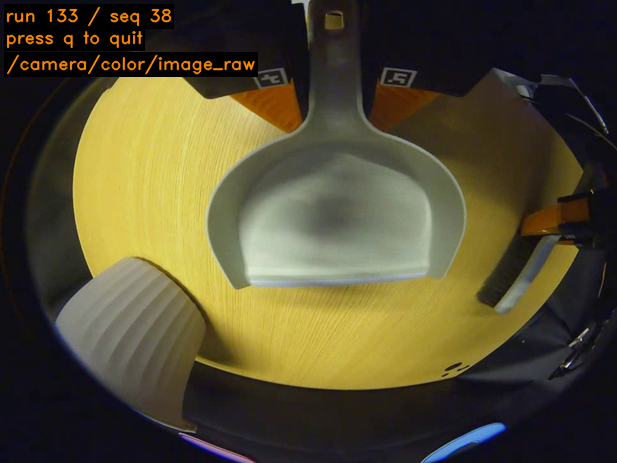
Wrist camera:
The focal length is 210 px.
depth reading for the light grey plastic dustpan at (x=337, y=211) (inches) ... 6.5
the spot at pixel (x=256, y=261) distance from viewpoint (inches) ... 7.1
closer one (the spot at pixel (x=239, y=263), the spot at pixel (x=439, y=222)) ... spot at pixel (x=439, y=222)
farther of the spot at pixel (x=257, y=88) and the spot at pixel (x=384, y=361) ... spot at pixel (x=384, y=361)
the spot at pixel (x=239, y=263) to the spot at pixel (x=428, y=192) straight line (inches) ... 7.0
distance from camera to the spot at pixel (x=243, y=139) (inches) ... 5.7
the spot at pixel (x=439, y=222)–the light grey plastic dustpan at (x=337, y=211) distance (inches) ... 3.5
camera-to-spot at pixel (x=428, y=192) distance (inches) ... 5.7
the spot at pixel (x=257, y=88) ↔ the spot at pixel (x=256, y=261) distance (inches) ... 6.0
